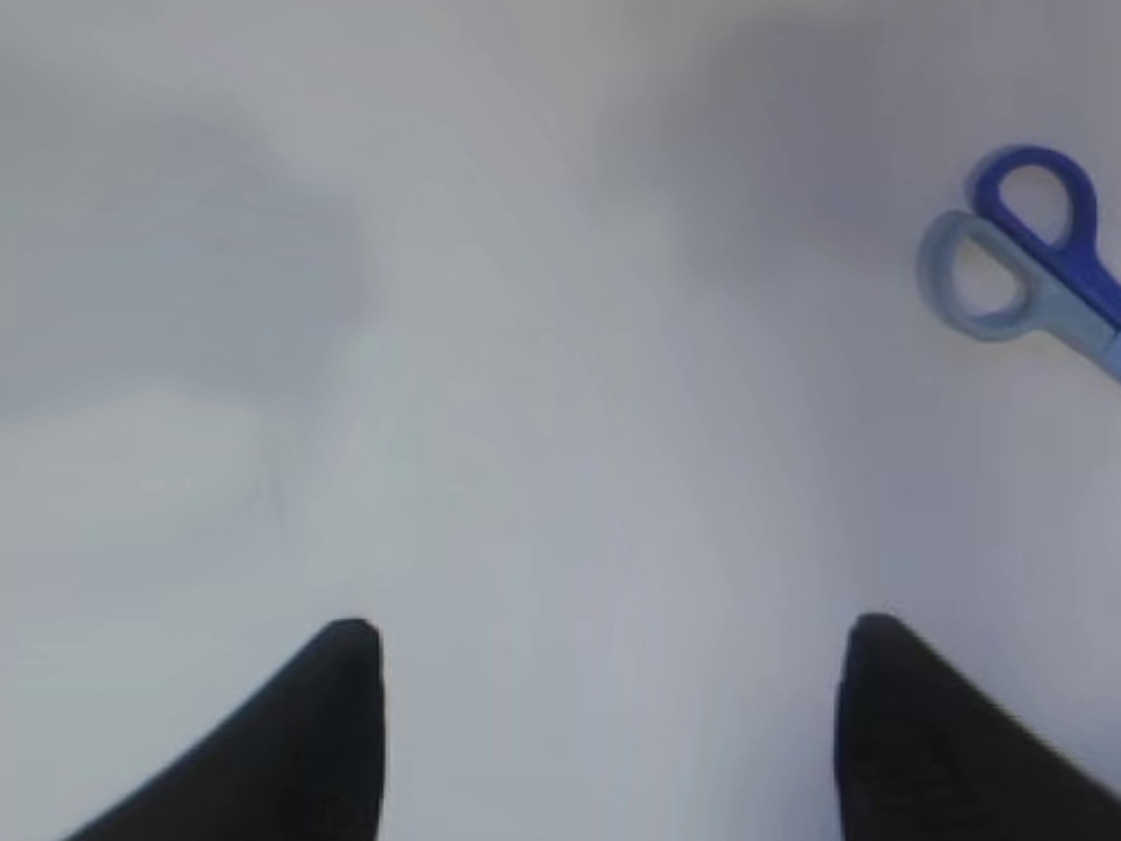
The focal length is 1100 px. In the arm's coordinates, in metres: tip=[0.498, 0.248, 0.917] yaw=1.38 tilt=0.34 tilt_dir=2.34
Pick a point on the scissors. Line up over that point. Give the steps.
Scissors: at (1072, 299)
Going straight down, the gripper lands at: (479, 480)
Offset right in the picture ≈ 0.153 m
Offset up in the picture ≈ 0.045 m
Picture right, in the arm's axes = (cos(yaw), sin(yaw)) = (cos(1.38), sin(1.38)) = (0.190, 0.982)
Picture up, in the arm's axes = (-sin(yaw), cos(yaw)) = (-0.982, 0.190)
Move = offset right × picture right + offset up × picture up = 0.153 × (0.190, 0.982) + 0.045 × (-0.982, 0.190) = (-0.015, 0.159) m
Goal = tip + move = (0.498, 0.248) + (-0.015, 0.159) = (0.483, 0.407) m
Distance to move = √((-0.015)² + 0.159²) = 0.160 m
Lined up already (within 0.02 m)? 0.160 ≥ 0.02, so no
